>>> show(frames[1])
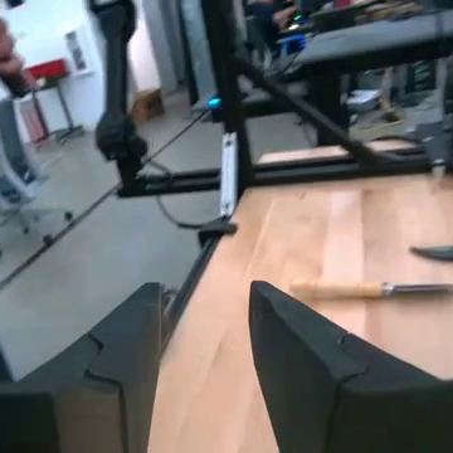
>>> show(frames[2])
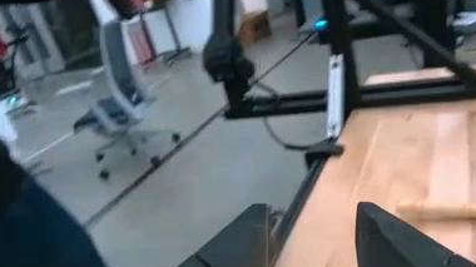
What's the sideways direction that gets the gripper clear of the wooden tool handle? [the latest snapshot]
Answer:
left
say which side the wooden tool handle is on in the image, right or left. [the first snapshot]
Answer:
right
